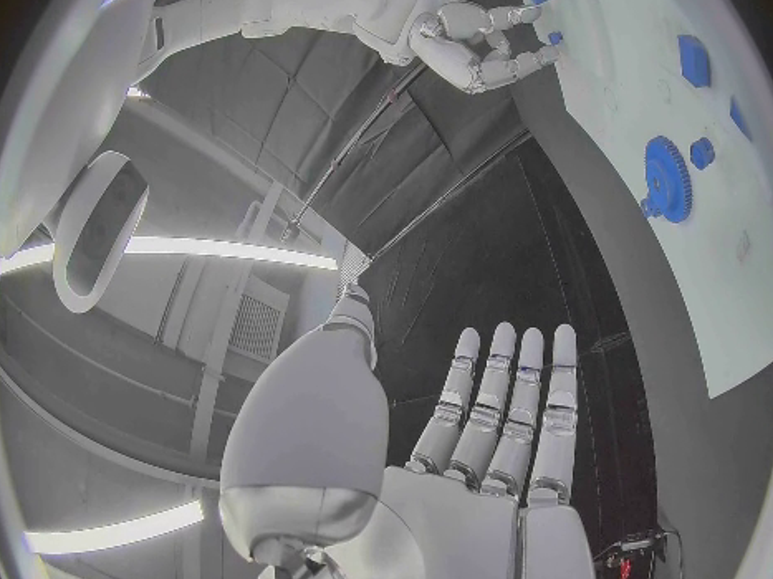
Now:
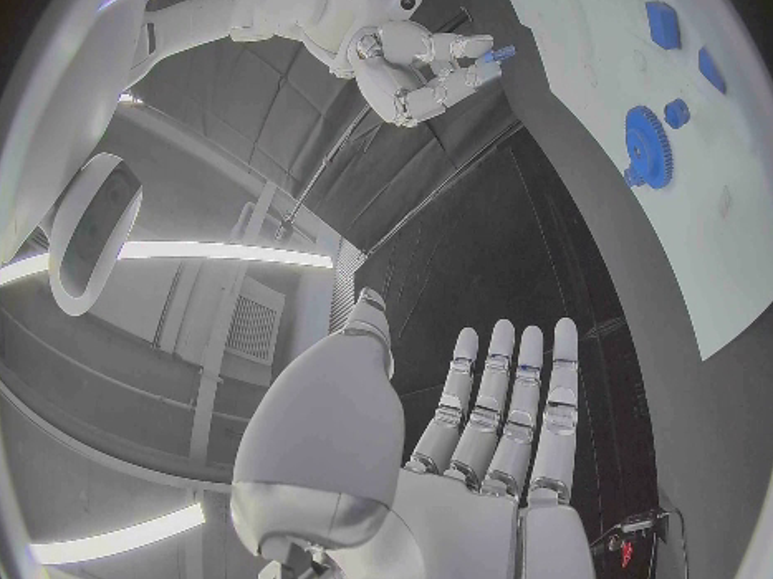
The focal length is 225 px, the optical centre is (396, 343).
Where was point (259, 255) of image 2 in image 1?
[264, 255]
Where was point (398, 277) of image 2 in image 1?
[403, 282]
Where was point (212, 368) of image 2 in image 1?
[215, 365]
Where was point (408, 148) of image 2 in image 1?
[415, 154]
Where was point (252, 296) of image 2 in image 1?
[256, 296]
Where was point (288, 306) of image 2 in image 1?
[292, 307]
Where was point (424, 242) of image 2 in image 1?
[430, 248]
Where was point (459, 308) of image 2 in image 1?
[462, 313]
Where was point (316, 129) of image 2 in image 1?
[325, 132]
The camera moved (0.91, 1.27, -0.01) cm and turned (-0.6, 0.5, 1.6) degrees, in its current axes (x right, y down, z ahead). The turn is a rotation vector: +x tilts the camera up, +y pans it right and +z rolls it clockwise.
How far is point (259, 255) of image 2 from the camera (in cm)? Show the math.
Match in image 1: (264, 255)
Lens distortion: too large to triangulate
Estimated depth ≈ 139.4 cm
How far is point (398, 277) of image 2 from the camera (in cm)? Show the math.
Match in image 1: (403, 282)
Lens distortion: too large to triangulate
Estimated depth ≈ 131.0 cm
